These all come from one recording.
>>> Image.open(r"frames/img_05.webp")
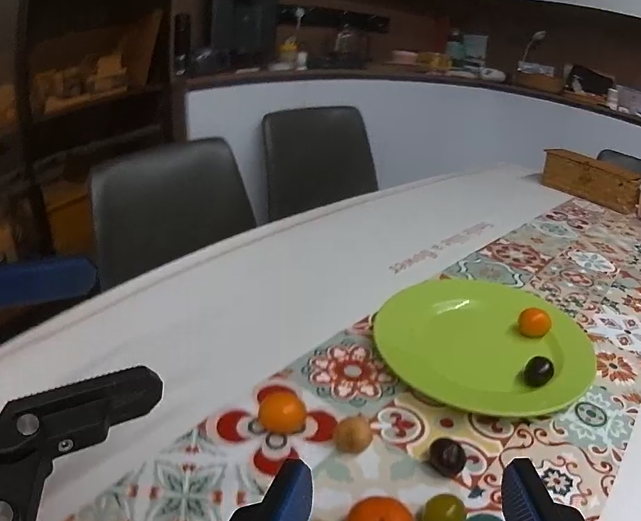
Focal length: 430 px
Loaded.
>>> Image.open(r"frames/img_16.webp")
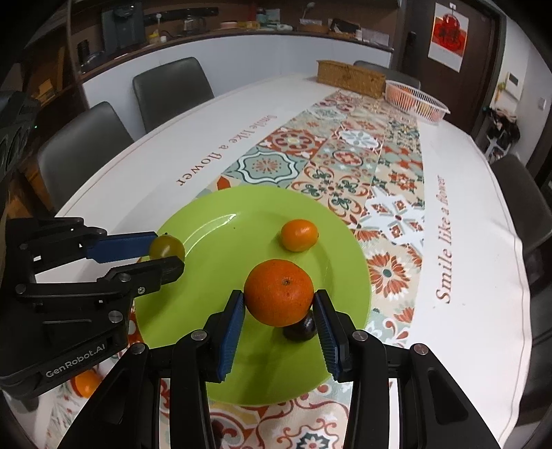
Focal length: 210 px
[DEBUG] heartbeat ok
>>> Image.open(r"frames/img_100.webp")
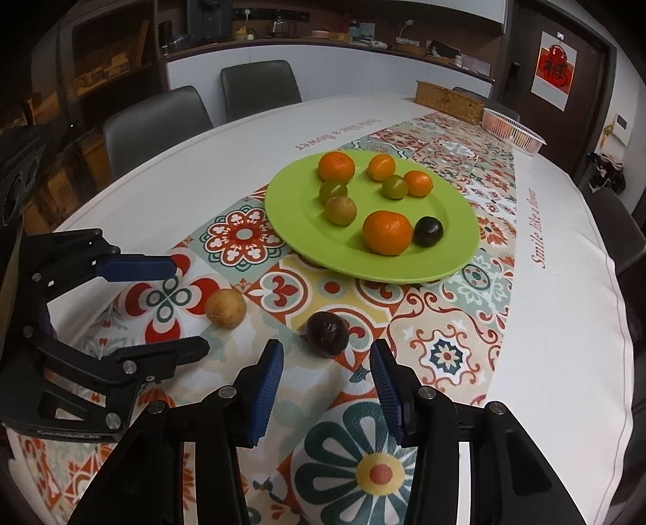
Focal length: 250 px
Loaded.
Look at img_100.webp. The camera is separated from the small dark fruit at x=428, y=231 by 200 millimeters.
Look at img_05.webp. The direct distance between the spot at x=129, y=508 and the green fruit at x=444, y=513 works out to 221 millimeters.
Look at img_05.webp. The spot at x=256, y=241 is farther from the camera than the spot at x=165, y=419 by 329 millimeters.
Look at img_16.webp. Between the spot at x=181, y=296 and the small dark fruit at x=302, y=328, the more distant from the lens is the spot at x=181, y=296.
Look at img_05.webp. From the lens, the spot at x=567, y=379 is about 325 millimeters away.
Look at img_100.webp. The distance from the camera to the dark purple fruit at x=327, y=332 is 143 millimeters.
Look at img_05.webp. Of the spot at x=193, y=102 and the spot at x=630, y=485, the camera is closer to the spot at x=630, y=485.
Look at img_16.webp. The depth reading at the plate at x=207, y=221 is 222 millimeters.
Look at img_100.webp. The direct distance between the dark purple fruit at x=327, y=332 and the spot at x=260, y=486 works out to 103 millimeters.
